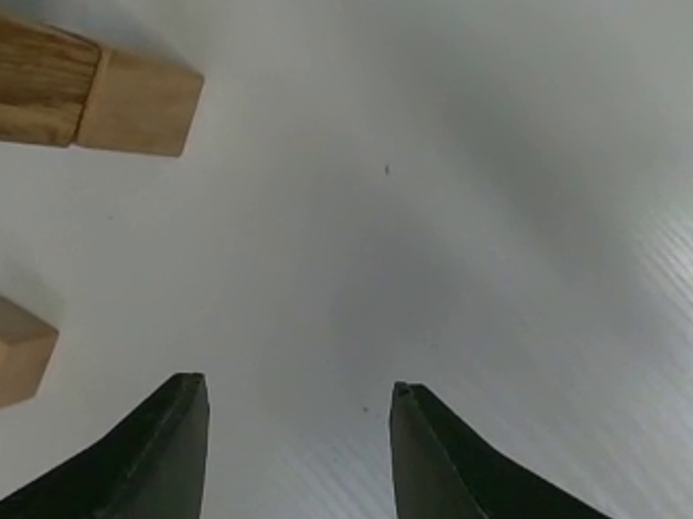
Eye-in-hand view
Pixel [26, 56] appears at a camera distance of 20 cm.
Of pixel [410, 445] and pixel [433, 513], nearest the camera position is pixel [433, 513].
The image puts pixel [371, 9] at a depth of 27 cm.
The distance from the camera to pixel [670, 388] comes out to 25 cm.
In this image, the depth of pixel [198, 28] is roughly 29 cm.
The camera sees pixel [380, 185] at a depth of 27 cm.
A string stretched from pixel [410, 445] to pixel [433, 513] would measure 2 cm.
